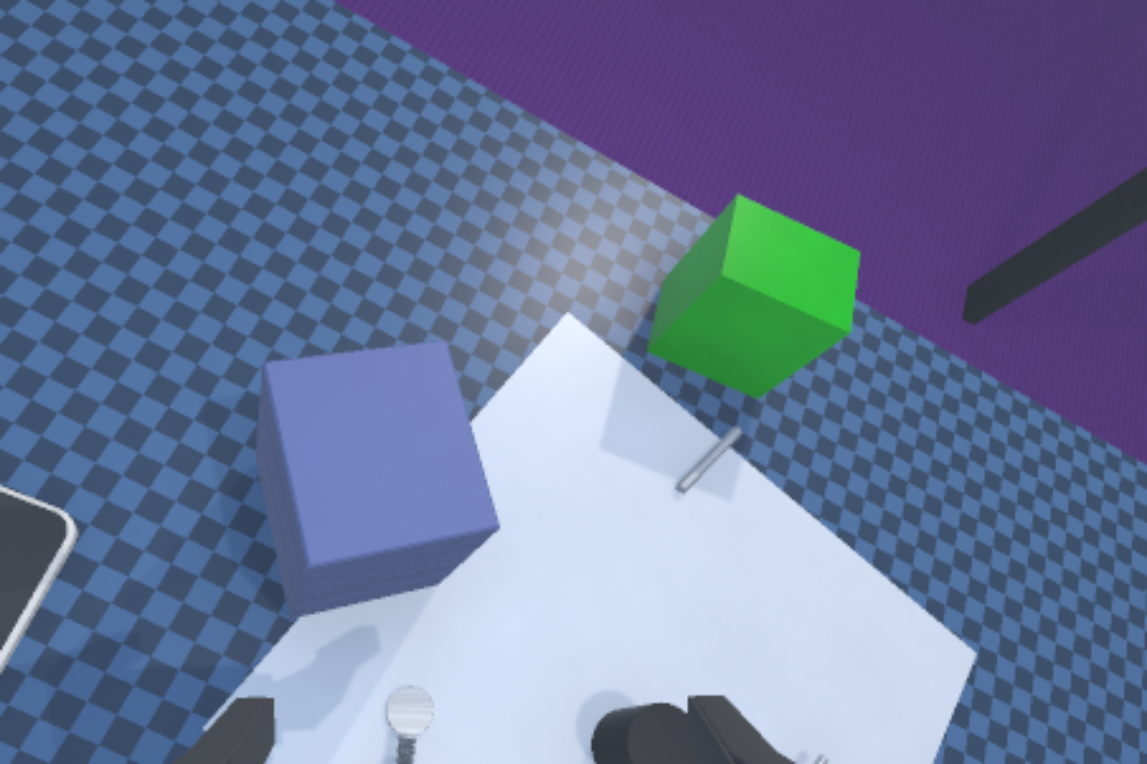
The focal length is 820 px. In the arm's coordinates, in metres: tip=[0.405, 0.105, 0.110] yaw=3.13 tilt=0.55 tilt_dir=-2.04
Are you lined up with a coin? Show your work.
Coin: pixel (409, 711)
Where the gripper would land: (362, 744)
Gap right in the image ≈ 0.017 m
Gap up in the image ≈ 0.012 m
Image right, in the arm's axes = (cos(yaw), sin(yaw)) = (cos(3.13), sin(3.13)) = (-1.000, 0.012)
Image up, in the arm's axes = (-sin(yaw), cos(yaw)) = (-0.012, -1.000)
Move = gap right × image right + gap up × image up = 0.017 × (-1.000, 0.012) + 0.012 × (-0.012, -1.000) = (-0.017, -0.012) m
New position = tip + move = (0.405, 0.105) + (-0.017, -0.012) = (0.388, 0.093) m
Length of the move = √((-0.017)² + (-0.012)²) = 0.021 m
Lined up (within 0.02 m)? 0.021 ≥ 0.02, so no
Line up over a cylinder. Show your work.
Cylinder: pixel (645, 747)
Where the gripper would land: (362, 744)
Gap right in the image ≈ 0.100 m
Gap up in the image ≈ -0.001 m
Image right, in the arm's axes = (cos(yaw), sin(yaw)) = (cos(3.13), sin(3.13)) = (-1.000, 0.012)
Image up, in the arm's axes = (-sin(yaw), cos(yaw)) = (-0.012, -1.000)
Move = gap right × image right + gap up × image up = 0.100 × (-1.000, 0.012) + (-0.001) × (-0.012, -1.000) = (-0.100, 0.002) m
New position = tip + move = (0.405, 0.105) + (-0.100, 0.002) = (0.305, 0.107) m
Length of the move = √((-0.100)² + 0.002²) = 0.100 m
Lined up before moving (within 0.02 m)? 0.100 ≥ 0.02, so no
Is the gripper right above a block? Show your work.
Block: pixel (369, 473)
Where the gripper would land: (362, 744)
Gap right in the image ≈ -0.015 m
Gap up in the image ≈ 0.076 m
Image right, in the arm's axes = (cos(yaw), sin(yaw)) = (cos(3.13), sin(3.13)) = (-1.000, 0.012)
Image up, in the arm's axes = (-sin(yaw), cos(yaw)) = (-0.012, -1.000)
Move = gap right × image right + gap up × image up = -0.015 × (-1.000, 0.012) + 0.076 × (-0.012, -1.000) = (0.014, -0.076) m
New position = tip + move = (0.405, 0.105) + (0.014, -0.076) = (0.419, 0.029) m
Length of the move = √(0.014² + (-0.076)²) = 0.077 m
Lined up (within 0.02 m)? 0.077 ≥ 0.02, so no
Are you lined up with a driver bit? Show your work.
Driver bit: pixel (706, 460)
Where the gripper would land: (362, 744)
Gap right in the image ≈ 0.156 m
Gap up in the image ≈ 0.129 m
Image right, in the arm's axes = (cos(yaw), sin(yaw)) = (cos(3.13), sin(3.13)) = (-1.000, 0.012)
Image up, in the arm's axes = (-sin(yaw), cos(yaw)) = (-0.012, -1.000)
Move = gap right × image right + gap up × image up = 0.156 × (-1.000, 0.012) + 0.129 × (-0.012, -1.000) = (-0.158, -0.127) m
New position = tip + move = (0.405, 0.105) + (-0.158, -0.127) = (0.247, -0.022) m
Length of the move = √((-0.158)² + (-0.127)²) = 0.203 m
Lined up (within 0.02 m)? 0.203 ≥ 0.02, so no
